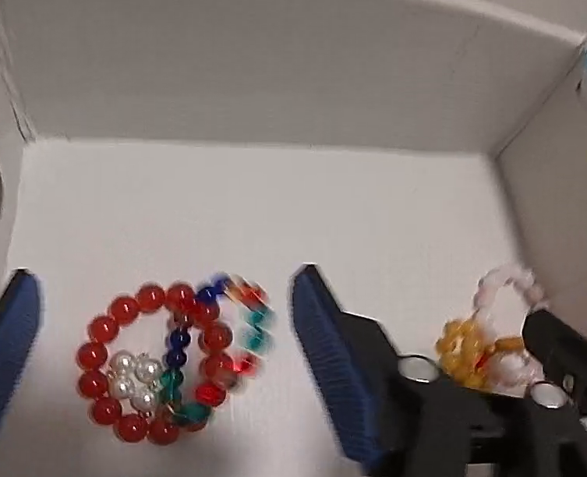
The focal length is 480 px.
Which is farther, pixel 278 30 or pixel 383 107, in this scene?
pixel 383 107

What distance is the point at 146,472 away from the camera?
196mm

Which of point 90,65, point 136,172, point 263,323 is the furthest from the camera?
point 136,172

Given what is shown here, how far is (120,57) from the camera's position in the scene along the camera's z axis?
0.661ft

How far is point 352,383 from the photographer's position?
0.088 metres

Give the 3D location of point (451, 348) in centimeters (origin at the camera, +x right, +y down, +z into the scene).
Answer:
(9.3, 6.4, 26.2)

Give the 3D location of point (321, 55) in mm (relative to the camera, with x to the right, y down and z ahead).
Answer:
(17, -89, 226)

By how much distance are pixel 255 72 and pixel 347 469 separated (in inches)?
8.10

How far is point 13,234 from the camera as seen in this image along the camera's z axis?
0.719 ft

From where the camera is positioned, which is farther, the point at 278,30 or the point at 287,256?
the point at 287,256

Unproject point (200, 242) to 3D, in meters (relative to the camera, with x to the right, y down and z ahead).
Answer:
(-0.049, 0.002, 0.250)

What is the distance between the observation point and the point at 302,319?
0.117 meters

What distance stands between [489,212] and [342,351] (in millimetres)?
266

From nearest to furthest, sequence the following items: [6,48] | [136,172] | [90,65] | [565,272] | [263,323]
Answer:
[6,48]
[90,65]
[263,323]
[136,172]
[565,272]

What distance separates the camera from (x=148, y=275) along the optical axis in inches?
9.23

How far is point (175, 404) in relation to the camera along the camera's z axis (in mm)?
205

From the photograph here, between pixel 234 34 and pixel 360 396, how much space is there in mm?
175

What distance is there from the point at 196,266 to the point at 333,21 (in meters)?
0.139

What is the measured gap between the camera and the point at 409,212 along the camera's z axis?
30.1cm

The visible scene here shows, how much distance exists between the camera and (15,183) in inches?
8.77

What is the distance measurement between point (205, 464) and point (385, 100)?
0.701 ft

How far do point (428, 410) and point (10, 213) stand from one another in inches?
8.67

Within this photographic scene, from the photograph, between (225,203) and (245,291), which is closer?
(245,291)
